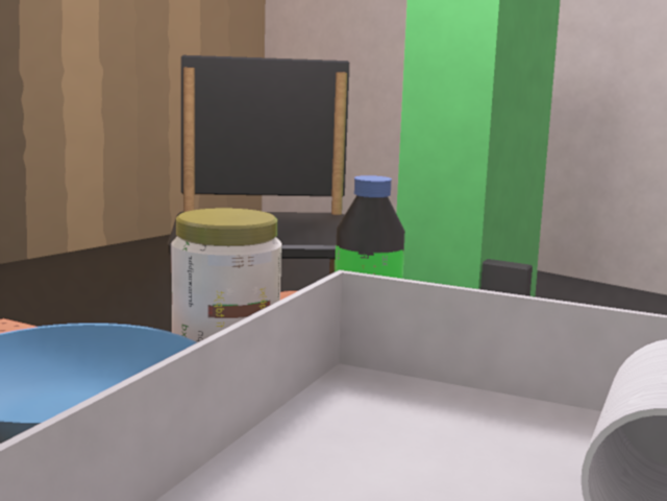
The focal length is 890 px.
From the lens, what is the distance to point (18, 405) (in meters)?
0.577

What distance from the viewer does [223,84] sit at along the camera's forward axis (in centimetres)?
220.2

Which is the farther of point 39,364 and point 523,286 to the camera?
point 523,286

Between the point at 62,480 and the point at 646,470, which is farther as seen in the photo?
the point at 646,470

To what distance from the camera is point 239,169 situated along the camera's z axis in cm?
225.2

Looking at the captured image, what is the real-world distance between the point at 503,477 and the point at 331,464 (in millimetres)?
98

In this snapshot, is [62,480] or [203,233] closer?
[62,480]

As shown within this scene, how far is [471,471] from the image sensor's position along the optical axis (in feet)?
1.673

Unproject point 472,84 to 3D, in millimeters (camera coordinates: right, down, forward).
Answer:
(305, -364, 1940)

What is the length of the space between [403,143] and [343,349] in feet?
4.624

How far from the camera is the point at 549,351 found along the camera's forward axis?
0.611 meters

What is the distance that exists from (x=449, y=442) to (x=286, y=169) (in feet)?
5.771

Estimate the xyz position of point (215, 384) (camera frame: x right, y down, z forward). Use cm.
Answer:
(-6.8, 7.7, 50.8)

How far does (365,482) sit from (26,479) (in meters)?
0.193

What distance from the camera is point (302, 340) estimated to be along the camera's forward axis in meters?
0.613

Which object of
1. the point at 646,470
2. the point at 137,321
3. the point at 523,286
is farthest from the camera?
the point at 137,321

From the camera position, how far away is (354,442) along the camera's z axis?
0.543m

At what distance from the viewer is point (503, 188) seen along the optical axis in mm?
2093

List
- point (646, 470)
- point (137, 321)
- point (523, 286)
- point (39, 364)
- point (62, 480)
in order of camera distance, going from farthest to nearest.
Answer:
point (137, 321) → point (523, 286) → point (39, 364) → point (646, 470) → point (62, 480)

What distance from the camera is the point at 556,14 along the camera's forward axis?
7.573 ft

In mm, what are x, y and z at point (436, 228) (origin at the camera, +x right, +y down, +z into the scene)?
(237, -52, 2039)

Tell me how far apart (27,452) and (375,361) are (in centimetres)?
33.8

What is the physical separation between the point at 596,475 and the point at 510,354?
22.5 cm
